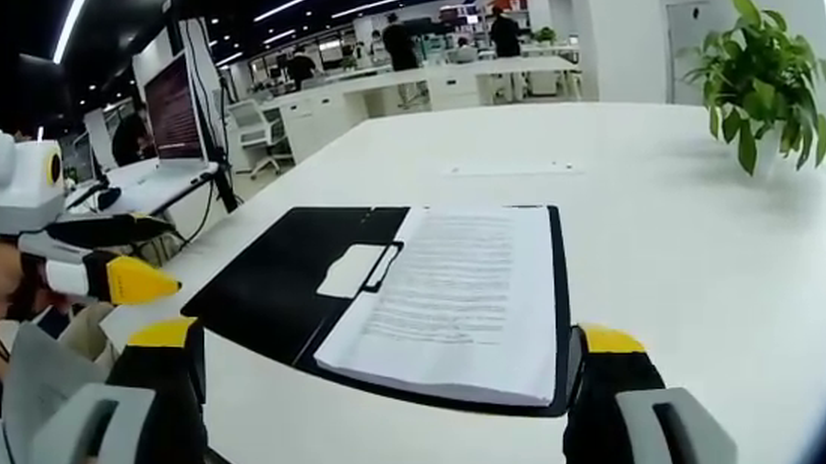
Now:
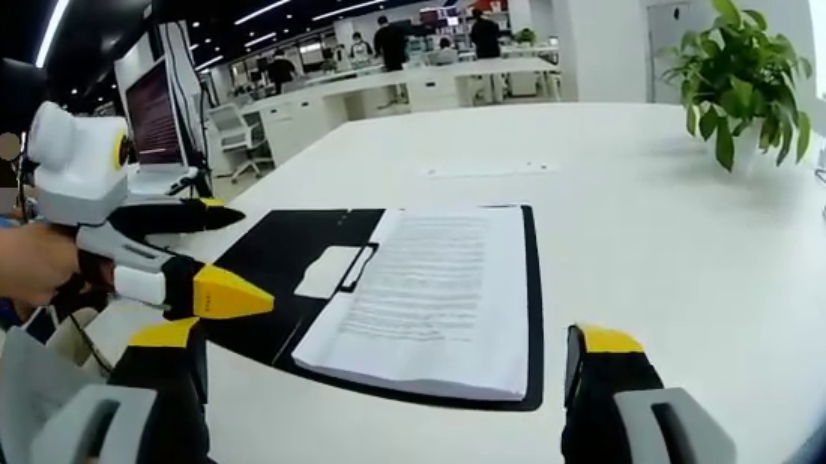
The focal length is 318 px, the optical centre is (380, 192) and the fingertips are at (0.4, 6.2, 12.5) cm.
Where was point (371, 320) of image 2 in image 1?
[396, 321]
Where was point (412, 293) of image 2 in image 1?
[438, 294]
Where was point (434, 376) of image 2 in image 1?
[461, 380]
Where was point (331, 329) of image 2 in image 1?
[354, 330]
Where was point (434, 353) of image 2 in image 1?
[461, 356]
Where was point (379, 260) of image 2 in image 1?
[403, 260]
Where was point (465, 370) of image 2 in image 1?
[492, 374]
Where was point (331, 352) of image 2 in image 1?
[354, 353]
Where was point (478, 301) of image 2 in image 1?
[505, 303]
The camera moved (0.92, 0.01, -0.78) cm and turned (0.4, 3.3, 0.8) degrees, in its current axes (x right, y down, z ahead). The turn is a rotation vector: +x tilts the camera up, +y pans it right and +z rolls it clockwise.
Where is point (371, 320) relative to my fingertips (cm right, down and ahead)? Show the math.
Same point in image 1: (396, 321)
Lens distortion: small
Corrected for the turn = (396, 321) rotated by (-0.4, -3.3, -0.8) degrees = (380, 323)
Disparity in x = 380 - 371 = 9 px, too small to triangulate
Estimated depth ≈ 30.2 cm
Right of the camera ≈ -0.8 cm
Down from the camera ≈ 12.9 cm
Offset = (right, down, depth) - fingertips = (-0.8, 12.9, 30.2) - (0.4, 6.2, 12.5) = (-1.2, 6.7, 17.7) cm
Between the fingers? no
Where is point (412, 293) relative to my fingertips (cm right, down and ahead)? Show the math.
Same point in image 1: (438, 294)
Lens distortion: small
Corrected for the turn = (438, 294) rotated by (-0.4, -3.3, -0.8) degrees = (421, 295)
Disparity in x = 421 - 412 = 9 px, too small to triangulate
Estimated depth ≈ 32.6 cm
Right of the camera ≈ 3.4 cm
Down from the camera ≈ 10.8 cm
Offset = (right, down, depth) - fingertips = (3.4, 10.8, 32.6) - (0.4, 6.2, 12.5) = (3.0, 4.6, 20.1) cm
Between the fingers? no
